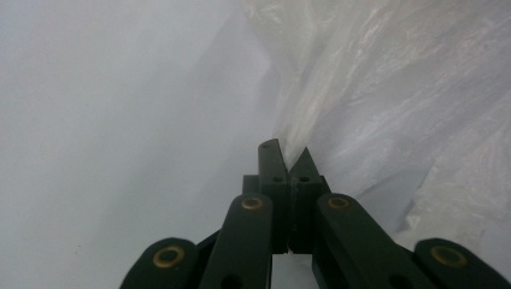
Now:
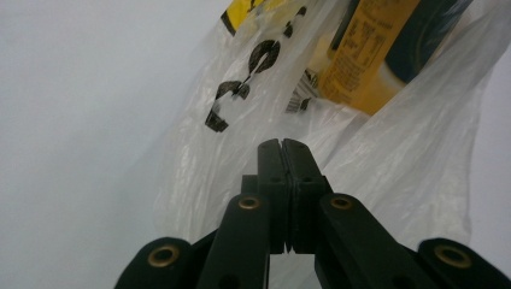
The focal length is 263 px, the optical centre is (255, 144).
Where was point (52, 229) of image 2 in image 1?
[117, 109]
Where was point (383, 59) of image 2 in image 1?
out of view
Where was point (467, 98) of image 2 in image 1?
out of view
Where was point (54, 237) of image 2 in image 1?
[120, 116]
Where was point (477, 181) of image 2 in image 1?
out of view
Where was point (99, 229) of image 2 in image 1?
[157, 109]
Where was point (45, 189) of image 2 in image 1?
[106, 73]
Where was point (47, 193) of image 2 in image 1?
[109, 76]
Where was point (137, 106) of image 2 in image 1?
out of view
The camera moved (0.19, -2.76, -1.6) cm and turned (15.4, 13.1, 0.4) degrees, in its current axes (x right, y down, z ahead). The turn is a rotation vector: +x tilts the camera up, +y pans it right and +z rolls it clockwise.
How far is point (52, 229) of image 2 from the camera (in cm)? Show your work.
Match in image 1: (117, 109)
Lens distortion: small
Corrected for the turn = (117, 109) rotated by (-15.4, -13.1, -0.4) degrees = (28, 182)
Shift in y = 182 - 229 = -47 px
Pixels from centre = 182 - 144 = 38 px
Depth = (focal length × move down - pixels from centre × move ahead) / shift = (263 × (-2.76) - 38 × (-1.6)) / (-47) = (-725.88 - (-60.8)) / (-47) = -665.08 / (-47) = 14.2 cm
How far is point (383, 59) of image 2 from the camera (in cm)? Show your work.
Match in image 1: out of view, so can't triangulate
Estimated depth ≈ 13.1 cm
